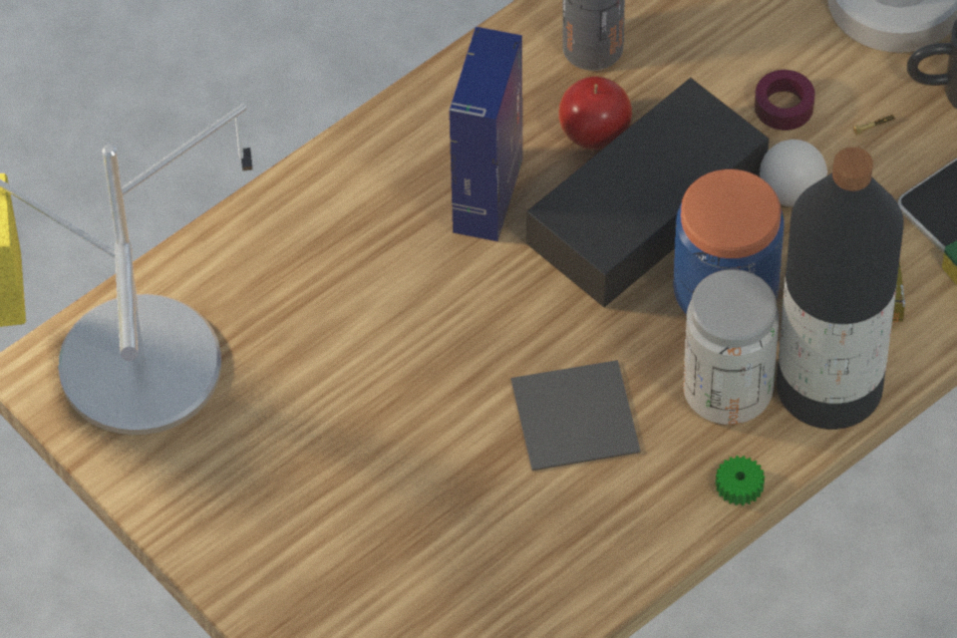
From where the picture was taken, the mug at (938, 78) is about three hundred sixty centimetres away.
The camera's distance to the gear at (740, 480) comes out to three hundred thirty-nine centimetres.
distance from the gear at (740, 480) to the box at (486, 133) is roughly thirty-five centimetres
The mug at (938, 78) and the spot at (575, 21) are thirty-two centimetres apart.
